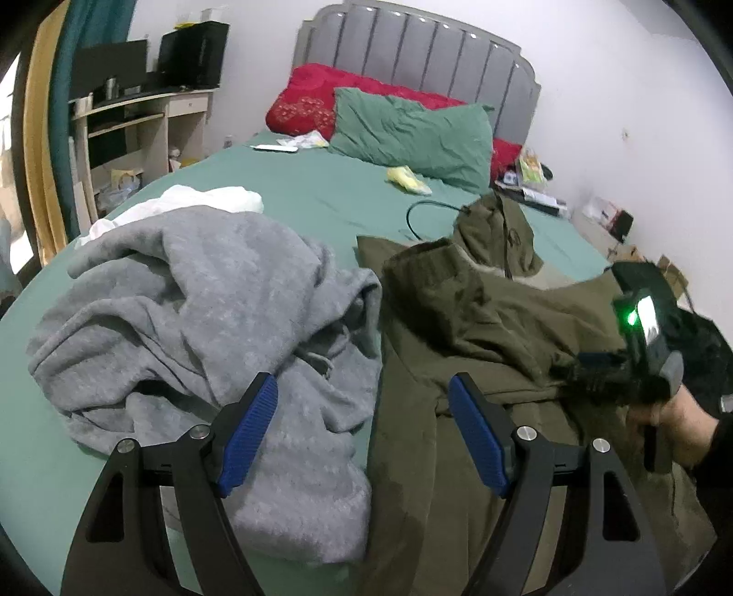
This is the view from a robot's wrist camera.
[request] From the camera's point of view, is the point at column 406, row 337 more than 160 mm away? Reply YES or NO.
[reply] YES.
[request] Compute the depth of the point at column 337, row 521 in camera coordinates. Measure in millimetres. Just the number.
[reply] 122
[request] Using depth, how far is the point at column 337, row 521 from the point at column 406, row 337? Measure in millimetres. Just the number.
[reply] 183
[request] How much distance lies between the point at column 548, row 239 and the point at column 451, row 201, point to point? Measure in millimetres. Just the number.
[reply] 335
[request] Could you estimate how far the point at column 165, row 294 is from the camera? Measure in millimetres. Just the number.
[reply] 162
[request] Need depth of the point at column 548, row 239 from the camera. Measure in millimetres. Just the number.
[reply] 722
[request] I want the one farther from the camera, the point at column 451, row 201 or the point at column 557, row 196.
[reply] point at column 557, row 196
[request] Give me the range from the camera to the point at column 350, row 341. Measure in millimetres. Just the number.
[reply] 271
